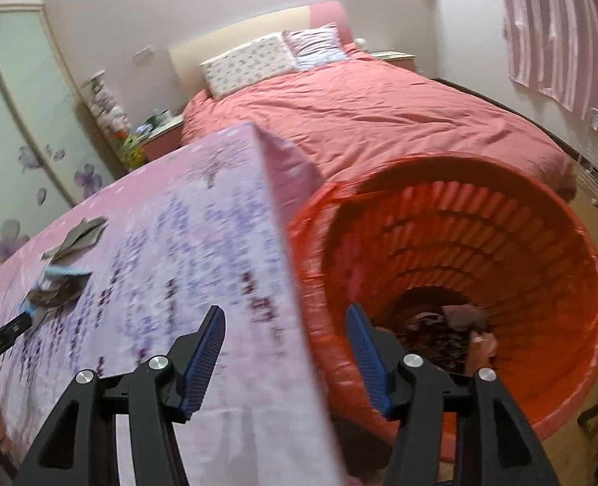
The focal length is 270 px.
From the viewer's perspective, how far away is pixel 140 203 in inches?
12.67

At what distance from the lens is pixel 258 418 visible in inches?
4.75

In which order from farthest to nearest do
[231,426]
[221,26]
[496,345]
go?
[221,26] > [496,345] > [231,426]

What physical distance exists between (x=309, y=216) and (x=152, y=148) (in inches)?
81.39

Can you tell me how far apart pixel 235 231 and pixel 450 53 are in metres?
3.150

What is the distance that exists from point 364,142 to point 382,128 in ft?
0.397

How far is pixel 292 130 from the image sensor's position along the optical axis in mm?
992

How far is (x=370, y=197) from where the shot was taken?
258 mm

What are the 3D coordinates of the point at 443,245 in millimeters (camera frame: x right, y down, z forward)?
(191, 3, 316)

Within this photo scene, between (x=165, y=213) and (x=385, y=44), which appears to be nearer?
(x=165, y=213)

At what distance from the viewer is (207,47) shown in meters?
1.600

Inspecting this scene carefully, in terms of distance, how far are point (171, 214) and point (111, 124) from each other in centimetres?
214.9

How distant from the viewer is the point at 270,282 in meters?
0.182

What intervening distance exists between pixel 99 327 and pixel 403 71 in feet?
6.045

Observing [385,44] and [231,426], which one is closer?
[231,426]

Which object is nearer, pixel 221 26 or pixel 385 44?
pixel 221 26

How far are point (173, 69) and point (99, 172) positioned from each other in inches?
41.59

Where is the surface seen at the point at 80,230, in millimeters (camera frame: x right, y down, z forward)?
(-311, -18, 287)

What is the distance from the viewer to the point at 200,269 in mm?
207

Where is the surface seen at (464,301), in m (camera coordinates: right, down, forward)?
(0.250, 0.086, 0.338)

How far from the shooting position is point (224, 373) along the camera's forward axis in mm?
143

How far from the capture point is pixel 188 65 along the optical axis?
164.6cm

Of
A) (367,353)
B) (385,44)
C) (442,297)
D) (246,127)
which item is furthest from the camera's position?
(385,44)
